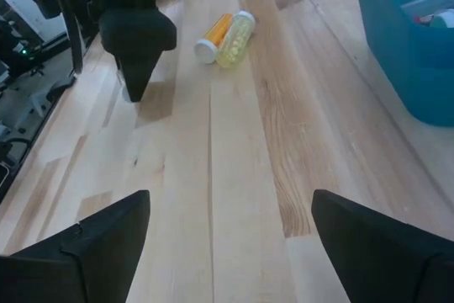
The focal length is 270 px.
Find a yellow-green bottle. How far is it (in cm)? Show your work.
Location: (243, 23)
Edges: (225, 35), (246, 44)
Apparent span = √((246 − 225)² + (44 − 35)²) = 23 px
Physical span ≈ 2.4 cm
Distance from the camera = focal length × physical span / apparent span = 270 × 2.4 / 23 = 28.2 cm
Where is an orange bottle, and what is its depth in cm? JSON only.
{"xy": [206, 47], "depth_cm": 28.9}
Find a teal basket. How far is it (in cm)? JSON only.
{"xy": [424, 55], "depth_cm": 11.8}
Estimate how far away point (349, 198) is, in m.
0.15
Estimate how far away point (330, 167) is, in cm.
16.5
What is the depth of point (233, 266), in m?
0.15
